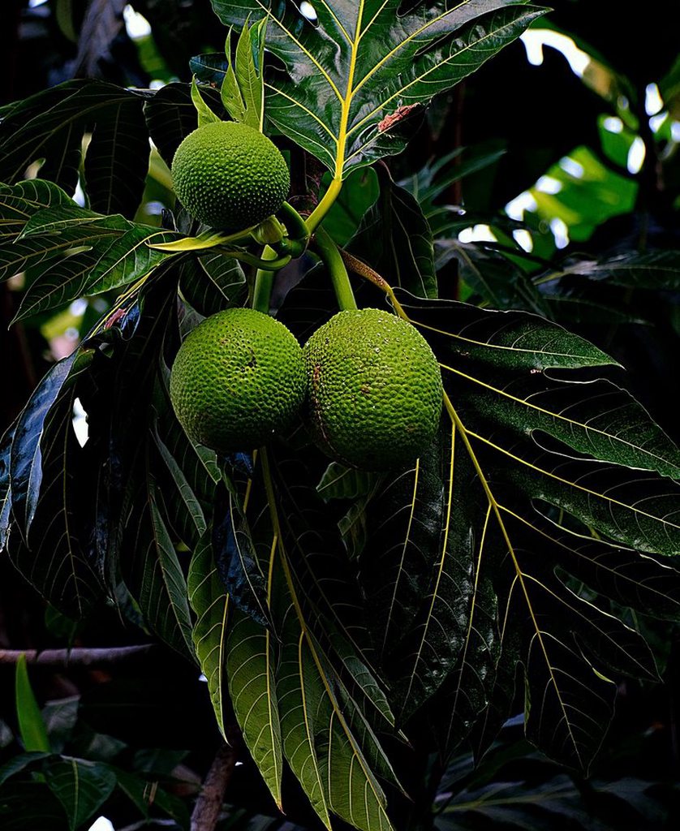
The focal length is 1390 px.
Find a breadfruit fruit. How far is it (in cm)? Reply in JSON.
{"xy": [372, 389], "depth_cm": 125.4}
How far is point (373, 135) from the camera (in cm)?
141.4
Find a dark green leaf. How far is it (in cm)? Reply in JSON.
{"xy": [398, 239], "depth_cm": 153.7}
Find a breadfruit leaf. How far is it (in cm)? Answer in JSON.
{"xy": [246, 76], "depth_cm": 132.7}
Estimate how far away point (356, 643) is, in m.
1.496
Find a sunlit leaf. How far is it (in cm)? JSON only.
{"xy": [29, 712], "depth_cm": 192.9}
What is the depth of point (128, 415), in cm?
148.2
